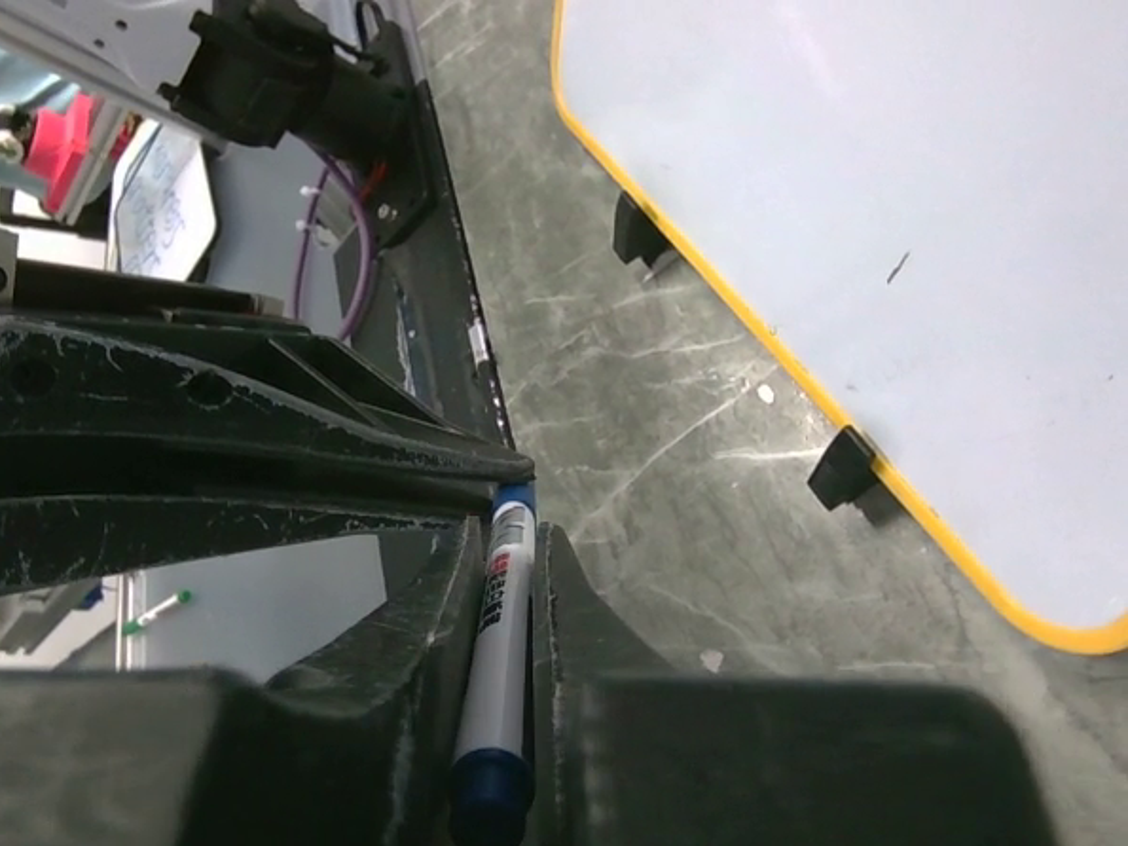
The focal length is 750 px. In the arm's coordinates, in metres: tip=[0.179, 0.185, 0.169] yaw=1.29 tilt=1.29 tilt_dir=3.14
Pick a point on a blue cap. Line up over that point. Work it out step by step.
Blue cap: at (490, 778)
Where the gripper would land: (838, 604)
Gap right in the picture ≈ 0.040 m (measured in the arm's xy plane; from this camera angle, the point appears left of the landing spot)
Gap up in the picture ≈ -0.037 m
Picture right, in the arm's axes = (cos(yaw), sin(yaw)) = (cos(1.29), sin(1.29)) = (0.277, 0.961)
Picture up, in the arm's axes = (-sin(yaw), cos(yaw)) = (-0.961, 0.277)
Move = gap right × picture right + gap up × picture up = 0.040 × (0.277, 0.961) + (-0.037) × (-0.961, 0.277) = (0.047, 0.028) m
New position = tip + move = (0.179, 0.185) + (0.047, 0.028) = (0.226, 0.213) m
Distance to move = √(0.047² + 0.028²) = 0.055 m
Already lined up (within 0.02 m)? 0.055 ≥ 0.02, so no
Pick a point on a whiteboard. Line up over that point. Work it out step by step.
Whiteboard: at (890, 175)
Where the gripper would land: (838, 604)
Gap right in the picture ≈ 0.057 m
Gap up in the picture ≈ 0.106 m
Picture right, in the arm's axes = (cos(yaw), sin(yaw)) = (cos(1.29), sin(1.29)) = (0.277, 0.961)
Picture up, in the arm's axes = (-sin(yaw), cos(yaw)) = (-0.961, 0.277)
Move = gap right × picture right + gap up × picture up = 0.057 × (0.277, 0.961) + 0.106 × (-0.961, 0.277) = (-0.086, 0.084) m
New position = tip + move = (0.179, 0.185) + (-0.086, 0.084) = (0.093, 0.269) m
Distance to move = √((-0.086)² + 0.084²) = 0.120 m
Already lined up (within 0.02 m)? 0.120 ≥ 0.02, so no
